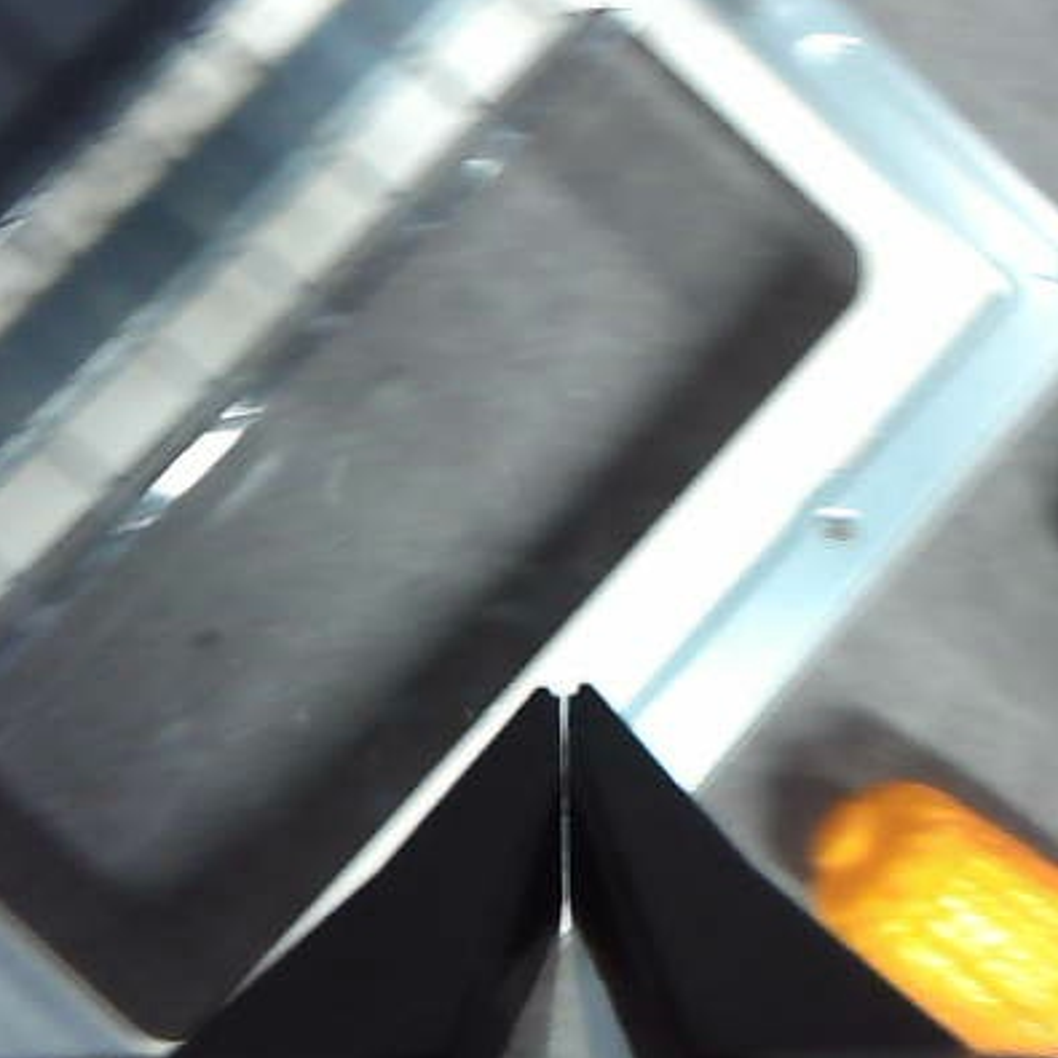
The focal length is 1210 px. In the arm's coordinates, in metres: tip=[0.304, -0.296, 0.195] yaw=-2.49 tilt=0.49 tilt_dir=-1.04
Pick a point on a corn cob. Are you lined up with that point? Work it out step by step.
Corn cob: pixel (1019, 936)
Where the gripper would land: (529, 639)
Offset right in the image ≈ 0.105 m
Offset up in the image ≈ -0.062 m
Image right, in the arm's axes = (cos(yaw), sin(yaw)) = (cos(-2.49), sin(-2.49)) = (-0.795, -0.606)
Image up, in the arm's axes = (-sin(yaw), cos(yaw)) = (0.606, -0.795)
Move = offset right × image right + offset up × image up = 0.105 × (-0.795, -0.606) + (-0.062) × (0.606, -0.795) = (-0.121, -0.014) m
Goal = tip + move = (0.304, -0.296) + (-0.121, -0.014) = (0.183, -0.310) m
Length of the move = √((-0.121)² + (-0.014)²) = 0.122 m
Lined up (within 0.02 m)? 0.122 ≥ 0.02, so no
